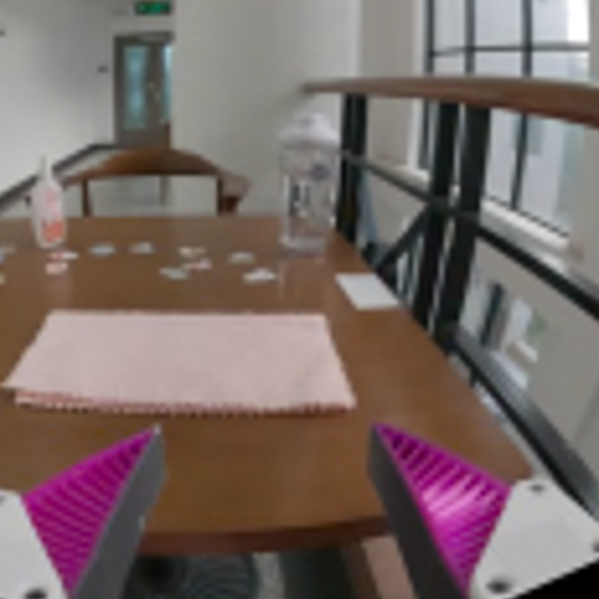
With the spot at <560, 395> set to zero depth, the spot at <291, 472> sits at -2.92 metres.
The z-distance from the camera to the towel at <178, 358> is 0.42 metres.
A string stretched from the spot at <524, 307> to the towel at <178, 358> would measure 3.98 metres.
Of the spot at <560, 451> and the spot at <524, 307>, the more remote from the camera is the spot at <524, 307>.
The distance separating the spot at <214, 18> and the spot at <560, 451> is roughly 1.90 metres.
